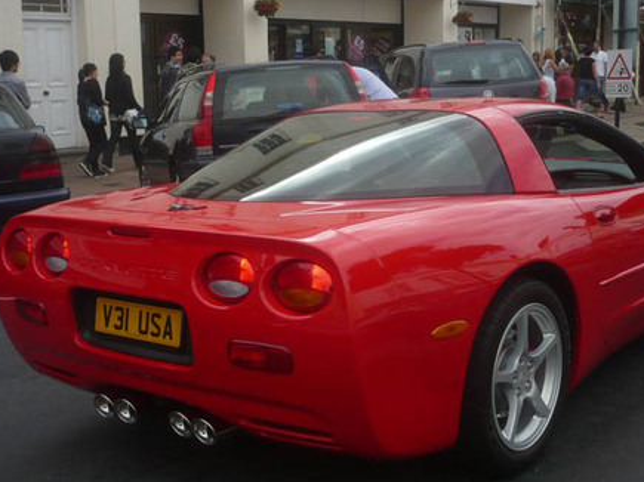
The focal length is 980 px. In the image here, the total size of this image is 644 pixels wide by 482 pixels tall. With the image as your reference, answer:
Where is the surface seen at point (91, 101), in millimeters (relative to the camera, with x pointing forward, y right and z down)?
(13924, -3237, -1966)

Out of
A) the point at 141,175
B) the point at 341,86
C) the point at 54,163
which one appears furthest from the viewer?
the point at 141,175

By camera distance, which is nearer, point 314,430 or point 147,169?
point 314,430

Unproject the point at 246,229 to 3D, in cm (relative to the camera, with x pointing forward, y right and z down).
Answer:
(310, -24, -4)

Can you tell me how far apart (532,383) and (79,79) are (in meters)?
12.6

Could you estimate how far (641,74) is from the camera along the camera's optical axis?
33187 millimetres

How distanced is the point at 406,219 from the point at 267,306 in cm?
58

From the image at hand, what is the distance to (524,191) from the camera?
3754mm

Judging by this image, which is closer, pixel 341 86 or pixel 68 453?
pixel 68 453

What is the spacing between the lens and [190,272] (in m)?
3.10

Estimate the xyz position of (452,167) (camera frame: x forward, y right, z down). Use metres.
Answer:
(3.70, 0.49, -0.28)

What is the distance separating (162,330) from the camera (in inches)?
126

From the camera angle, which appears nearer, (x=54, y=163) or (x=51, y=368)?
(x=51, y=368)

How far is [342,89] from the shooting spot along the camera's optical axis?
944 centimetres

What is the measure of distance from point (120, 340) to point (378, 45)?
21.1m

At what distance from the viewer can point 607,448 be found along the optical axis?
3674 millimetres

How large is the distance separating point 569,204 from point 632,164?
0.93 meters

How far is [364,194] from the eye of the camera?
11.6ft

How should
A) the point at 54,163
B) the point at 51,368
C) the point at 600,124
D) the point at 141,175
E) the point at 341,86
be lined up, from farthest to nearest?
the point at 141,175
the point at 341,86
the point at 54,163
the point at 600,124
the point at 51,368

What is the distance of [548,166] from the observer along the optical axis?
3996 millimetres

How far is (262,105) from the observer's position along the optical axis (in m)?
9.30

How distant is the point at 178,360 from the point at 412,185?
106cm

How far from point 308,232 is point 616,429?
1673 mm
